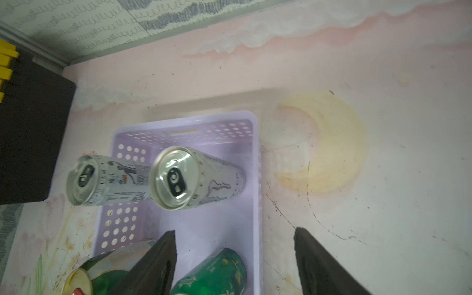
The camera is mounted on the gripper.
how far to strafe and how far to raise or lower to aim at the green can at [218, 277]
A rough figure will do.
2 centimeters to the left, 12 centimeters down
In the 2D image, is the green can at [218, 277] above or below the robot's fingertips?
below
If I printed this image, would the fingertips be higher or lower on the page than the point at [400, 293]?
higher
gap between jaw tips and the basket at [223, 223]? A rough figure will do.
roughly 19 centimeters
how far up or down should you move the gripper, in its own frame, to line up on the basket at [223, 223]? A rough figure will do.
14 centimeters down
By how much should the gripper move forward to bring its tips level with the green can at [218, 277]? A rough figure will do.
roughly 4 centimeters
